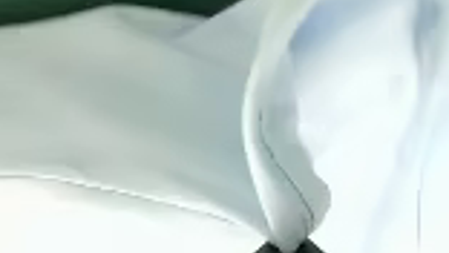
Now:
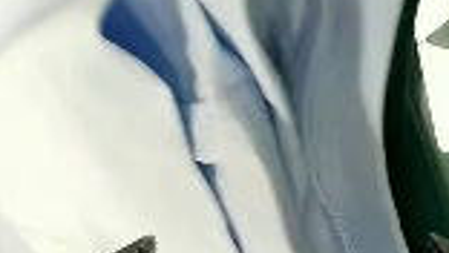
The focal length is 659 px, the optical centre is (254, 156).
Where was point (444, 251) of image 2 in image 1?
on the gripper
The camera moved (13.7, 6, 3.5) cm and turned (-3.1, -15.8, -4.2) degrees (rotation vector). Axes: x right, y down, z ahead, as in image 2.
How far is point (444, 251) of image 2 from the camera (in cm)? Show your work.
Same point in image 1: it moves with the camera, so can't triangulate
Estimated depth ≈ 15.2 cm
